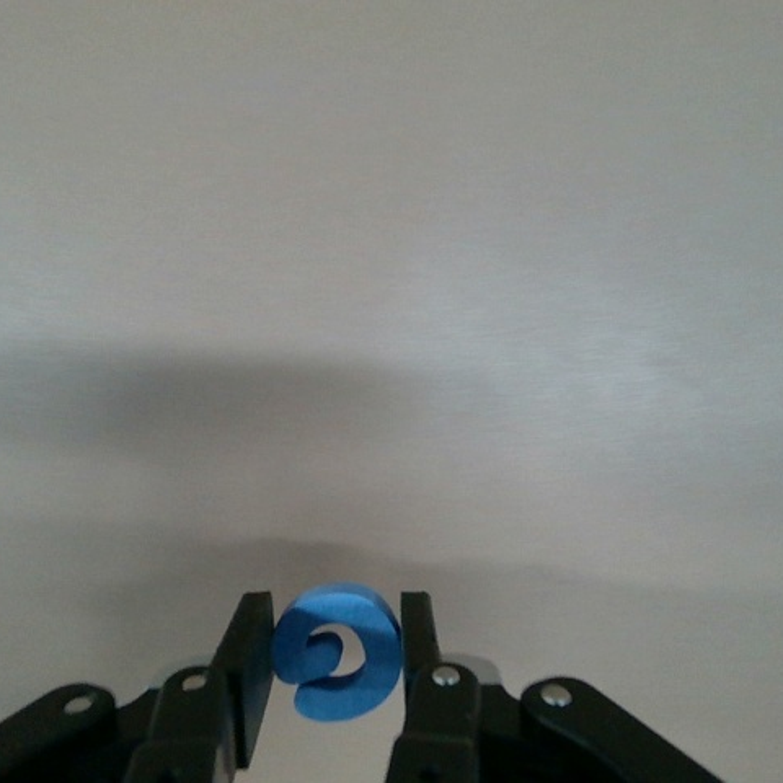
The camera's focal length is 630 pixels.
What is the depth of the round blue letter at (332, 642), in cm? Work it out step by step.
Physical size ≈ 3.2 cm
Opposite edges: (303, 593), (373, 709)
Apparent size = √((373 - 303)² + (709 - 593)²) = 135 px
Depth = focal length × physical size / apparent size = 630 × 3.2 / 135 = 14.9 cm
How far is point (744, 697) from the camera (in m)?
0.210
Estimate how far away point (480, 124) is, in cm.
20.6
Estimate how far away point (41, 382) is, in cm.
20.8
